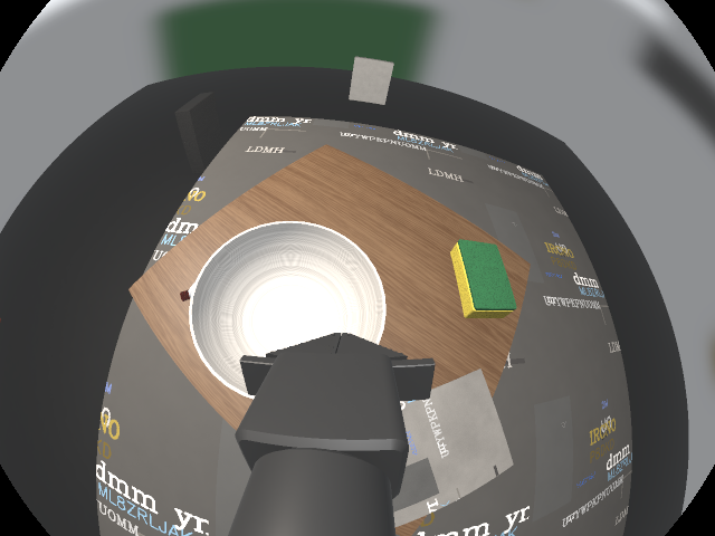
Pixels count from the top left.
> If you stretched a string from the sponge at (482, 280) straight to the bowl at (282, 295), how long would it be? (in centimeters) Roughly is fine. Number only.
25
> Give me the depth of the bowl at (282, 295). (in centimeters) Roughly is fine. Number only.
28
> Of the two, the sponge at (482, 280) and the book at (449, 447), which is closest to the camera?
book
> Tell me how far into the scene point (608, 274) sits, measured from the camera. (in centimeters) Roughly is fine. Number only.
156
